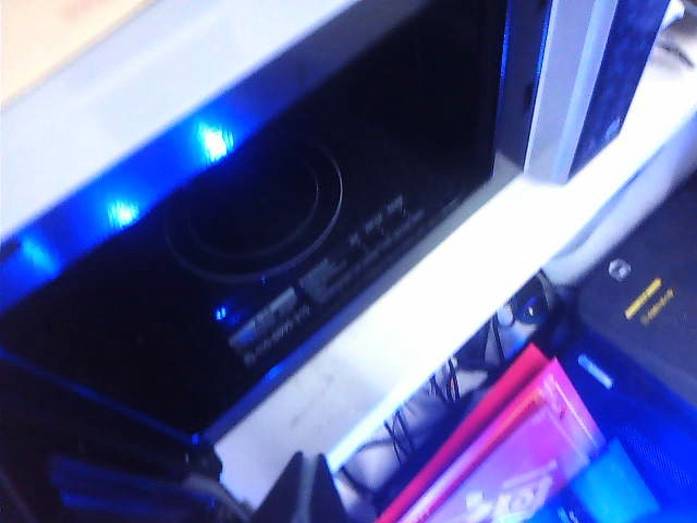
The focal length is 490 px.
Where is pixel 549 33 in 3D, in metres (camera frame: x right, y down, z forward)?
(0.123, -0.147, 0.319)

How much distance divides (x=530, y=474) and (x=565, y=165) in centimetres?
40.8

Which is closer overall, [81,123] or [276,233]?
[81,123]

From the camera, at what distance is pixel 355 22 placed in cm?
20.4

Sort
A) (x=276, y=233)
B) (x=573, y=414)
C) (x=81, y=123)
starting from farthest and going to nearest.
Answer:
1. (x=573, y=414)
2. (x=276, y=233)
3. (x=81, y=123)

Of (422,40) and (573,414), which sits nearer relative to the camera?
(422,40)

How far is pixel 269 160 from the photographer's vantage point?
456 millimetres

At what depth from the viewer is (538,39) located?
0.319m

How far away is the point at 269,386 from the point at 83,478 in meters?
0.161

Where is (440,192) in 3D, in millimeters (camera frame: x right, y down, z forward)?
(68, -58, 407)

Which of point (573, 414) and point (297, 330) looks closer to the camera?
point (297, 330)

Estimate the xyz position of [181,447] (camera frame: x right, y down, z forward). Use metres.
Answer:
(-0.112, 0.117, 0.314)

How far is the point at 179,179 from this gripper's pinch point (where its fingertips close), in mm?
137

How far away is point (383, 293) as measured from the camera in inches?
15.88

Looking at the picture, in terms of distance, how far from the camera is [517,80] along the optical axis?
13.27 inches

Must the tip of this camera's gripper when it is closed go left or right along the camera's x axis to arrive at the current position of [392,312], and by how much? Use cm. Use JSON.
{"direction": "right", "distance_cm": 3.8}

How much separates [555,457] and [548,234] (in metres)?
0.350

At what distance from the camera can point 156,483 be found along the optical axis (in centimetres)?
26.5

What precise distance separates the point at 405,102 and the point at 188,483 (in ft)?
1.064

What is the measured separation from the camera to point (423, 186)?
16.24 inches

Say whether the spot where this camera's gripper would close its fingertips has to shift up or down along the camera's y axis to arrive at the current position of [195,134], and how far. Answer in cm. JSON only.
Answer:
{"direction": "up", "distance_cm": 8.6}

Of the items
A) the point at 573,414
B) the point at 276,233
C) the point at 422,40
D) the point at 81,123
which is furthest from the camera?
the point at 573,414

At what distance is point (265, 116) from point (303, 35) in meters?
0.034

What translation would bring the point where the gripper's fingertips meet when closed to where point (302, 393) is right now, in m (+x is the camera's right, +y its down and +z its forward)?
(-0.033, 0.063, 0.286)

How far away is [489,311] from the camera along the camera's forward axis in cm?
41.7

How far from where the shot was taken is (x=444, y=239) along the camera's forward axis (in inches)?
16.55

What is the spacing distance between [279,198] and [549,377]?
1.188 feet
